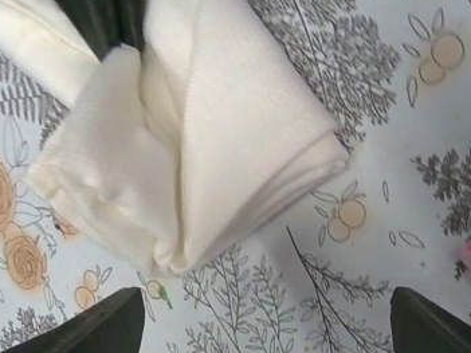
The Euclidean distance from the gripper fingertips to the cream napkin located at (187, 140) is 6 centimeters.
